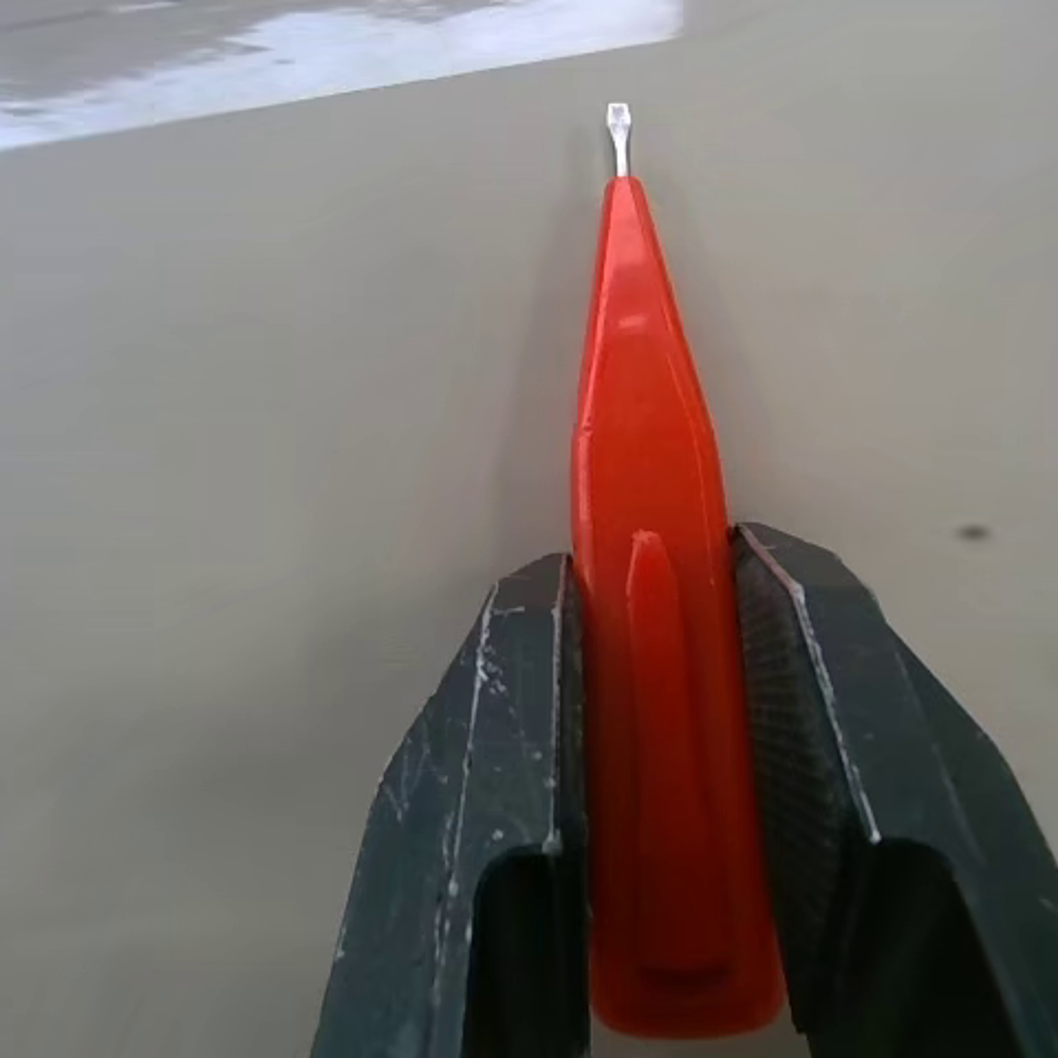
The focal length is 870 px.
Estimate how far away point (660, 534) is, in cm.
9.1
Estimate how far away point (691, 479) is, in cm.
9.3
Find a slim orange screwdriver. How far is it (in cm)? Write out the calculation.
Location: (633, 397)
Opposite edges: (579, 581), (730, 562)
Apparent size = √((730 − 579)² + (581 − 562)²) = 152 px
True size ≈ 1.6 cm
Distance from the camera = focal length × true size / apparent size = 870 × 1.6 / 152 = 9.2 cm
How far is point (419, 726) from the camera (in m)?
0.07
